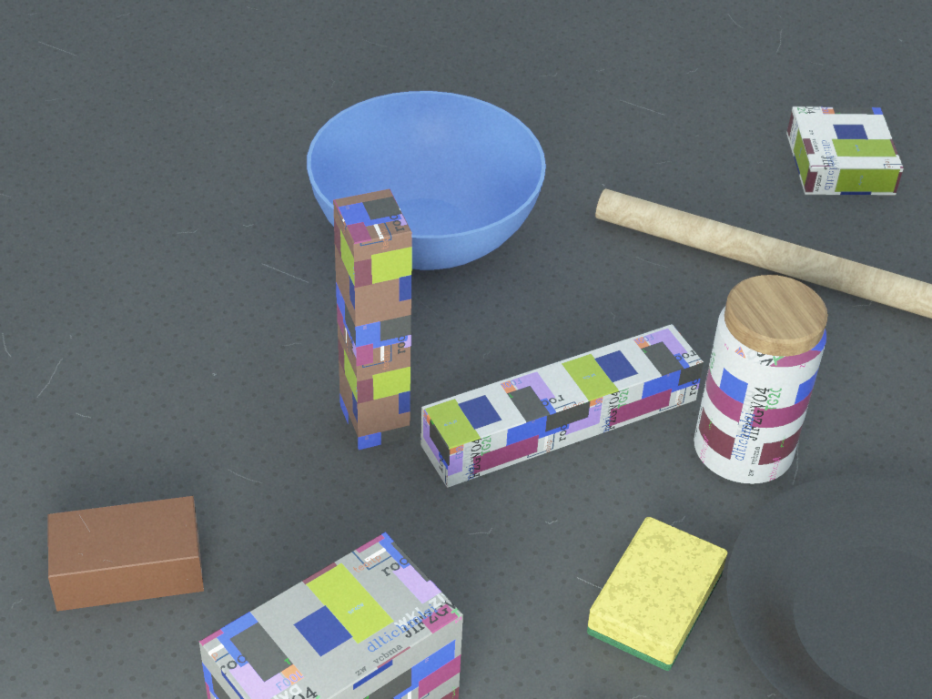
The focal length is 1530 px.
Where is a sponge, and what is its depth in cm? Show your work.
Location: (656, 592)
Opposite edges: (614, 568), (699, 614)
Apparent span = sqrt((699 - 614)^2 + (614 - 568)^2) = 97 px
True span ≈ 6.0 cm
Distance = focal length * true span / apparent span = 1530 * 6.0 / 97 = 94.6 cm
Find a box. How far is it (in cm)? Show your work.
Location: (559, 404)
Opposite edges: (424, 450), (700, 358)
Apparent span = sqrt((700 - 424)^2 + (450 - 358)^2) = 291 px
True span ≈ 20.6 cm
Distance = focal length * true span / apparent span = 1530 * 20.6 / 291 = 108.3 cm
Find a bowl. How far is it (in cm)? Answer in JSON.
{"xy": [433, 169], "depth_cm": 126.7}
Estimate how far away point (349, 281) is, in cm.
97.1
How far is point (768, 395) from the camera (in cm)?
98.8
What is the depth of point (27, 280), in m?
1.18
